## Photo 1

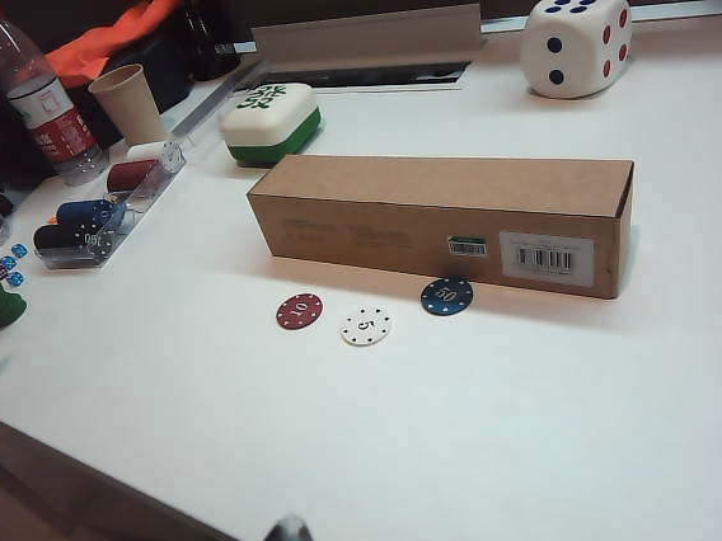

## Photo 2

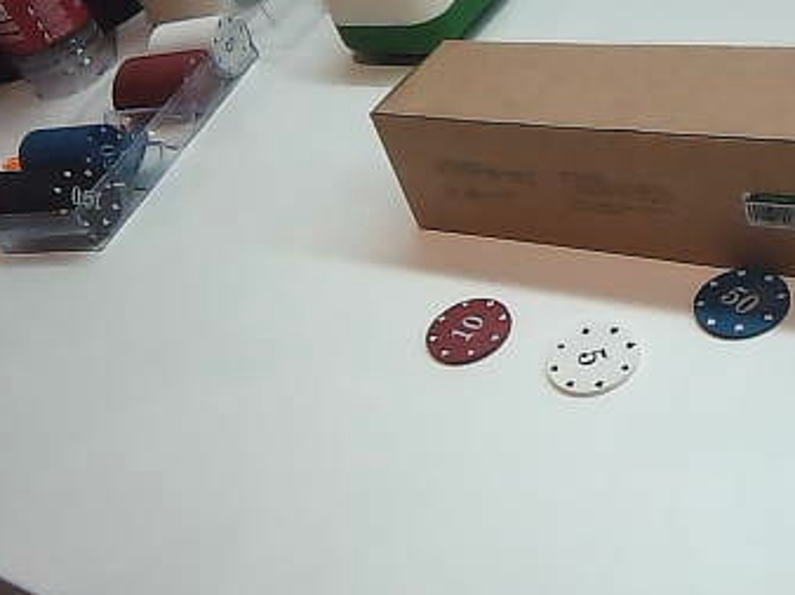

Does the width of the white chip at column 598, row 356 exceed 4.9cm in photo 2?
nope
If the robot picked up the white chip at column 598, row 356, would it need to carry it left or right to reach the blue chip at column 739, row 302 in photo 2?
right
